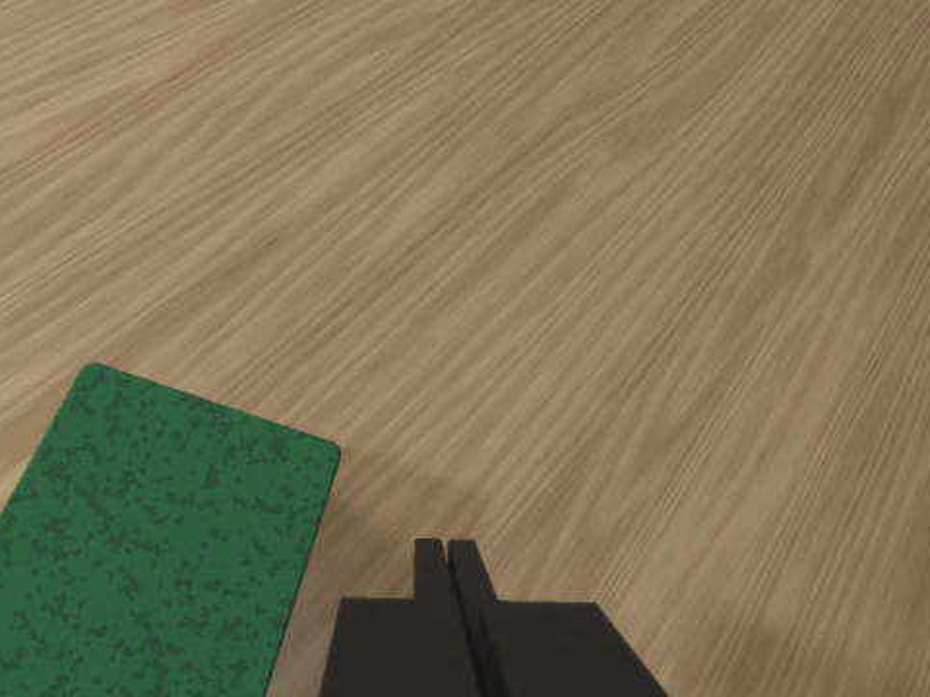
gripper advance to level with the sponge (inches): 1.1
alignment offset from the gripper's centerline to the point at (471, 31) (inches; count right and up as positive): 1.1, 7.9
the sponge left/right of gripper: left
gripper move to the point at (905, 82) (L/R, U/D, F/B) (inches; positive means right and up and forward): 11.1, 7.9, 10.5
